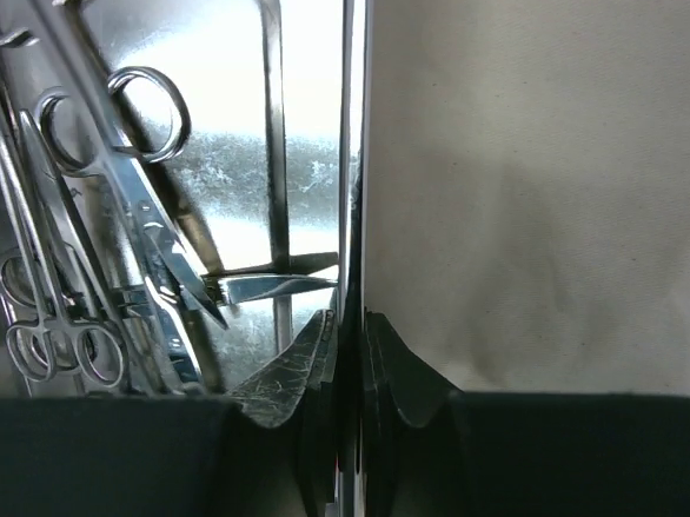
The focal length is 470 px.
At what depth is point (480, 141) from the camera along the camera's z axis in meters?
0.122

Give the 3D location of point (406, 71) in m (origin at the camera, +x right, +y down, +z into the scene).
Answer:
(0.016, -0.050, 0.122)

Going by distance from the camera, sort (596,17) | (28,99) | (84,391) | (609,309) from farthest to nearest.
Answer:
(84,391)
(28,99)
(609,309)
(596,17)

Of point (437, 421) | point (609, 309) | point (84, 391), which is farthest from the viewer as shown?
point (84, 391)

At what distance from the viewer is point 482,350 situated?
0.471 feet

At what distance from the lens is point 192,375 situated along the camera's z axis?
0.608 ft

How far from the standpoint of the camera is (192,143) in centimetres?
15.1

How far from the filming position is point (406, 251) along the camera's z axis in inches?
5.52

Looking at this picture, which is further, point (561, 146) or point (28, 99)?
point (28, 99)

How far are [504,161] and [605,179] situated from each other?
2.5 cm

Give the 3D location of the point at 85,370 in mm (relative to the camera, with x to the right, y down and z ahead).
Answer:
(-108, 47, 193)

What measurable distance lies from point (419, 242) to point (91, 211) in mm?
121

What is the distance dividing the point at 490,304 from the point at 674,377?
0.054 m

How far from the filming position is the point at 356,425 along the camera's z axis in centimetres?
11.9

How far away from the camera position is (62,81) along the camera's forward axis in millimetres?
157

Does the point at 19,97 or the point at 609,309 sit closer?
the point at 609,309

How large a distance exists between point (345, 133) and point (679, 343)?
109 mm

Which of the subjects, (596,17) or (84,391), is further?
(84,391)

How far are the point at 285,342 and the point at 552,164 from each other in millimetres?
106

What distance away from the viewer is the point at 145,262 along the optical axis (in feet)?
0.560

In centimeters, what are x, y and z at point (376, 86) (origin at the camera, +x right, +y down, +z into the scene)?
(0.9, -4.7, 12.6)

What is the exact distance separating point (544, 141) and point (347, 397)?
82 millimetres

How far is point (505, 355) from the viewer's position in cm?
14.2
